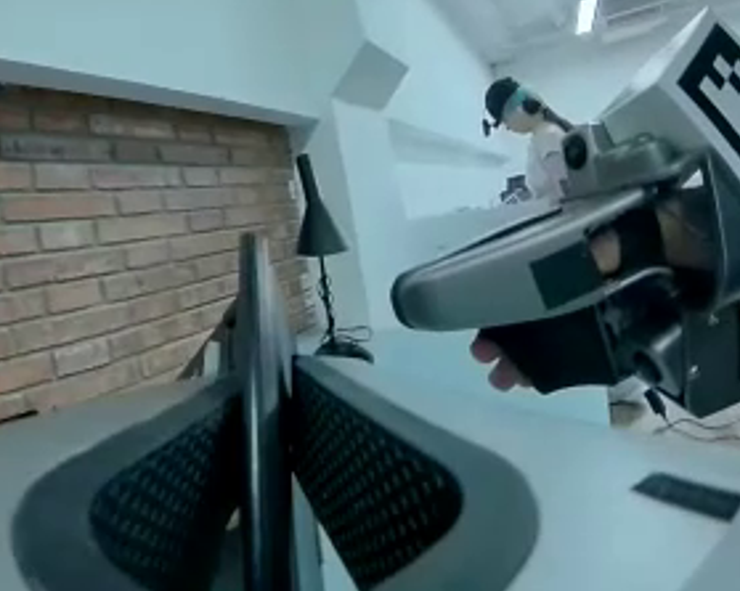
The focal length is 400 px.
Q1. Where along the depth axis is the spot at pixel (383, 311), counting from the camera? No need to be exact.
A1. From the viewpoint of this photo, the spot at pixel (383, 311) is 1.32m away.

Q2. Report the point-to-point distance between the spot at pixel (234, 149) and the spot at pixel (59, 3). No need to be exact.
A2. The direct distance between the spot at pixel (234, 149) and the spot at pixel (59, 3) works out to 0.60m.

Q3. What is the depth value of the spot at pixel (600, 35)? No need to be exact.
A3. The spot at pixel (600, 35) sits 4.71m from the camera.

